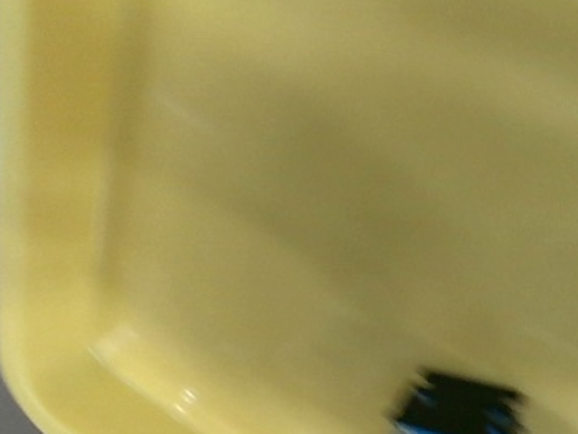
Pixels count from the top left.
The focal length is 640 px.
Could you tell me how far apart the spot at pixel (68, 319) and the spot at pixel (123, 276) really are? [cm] 3.4 cm
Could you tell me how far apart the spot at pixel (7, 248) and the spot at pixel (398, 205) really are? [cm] 15.2 cm
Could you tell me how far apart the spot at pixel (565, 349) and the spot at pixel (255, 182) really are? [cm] 10.9 cm
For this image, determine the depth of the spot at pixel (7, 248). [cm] 25.1 cm
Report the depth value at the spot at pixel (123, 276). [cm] 26.7 cm
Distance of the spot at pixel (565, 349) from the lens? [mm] 171 mm
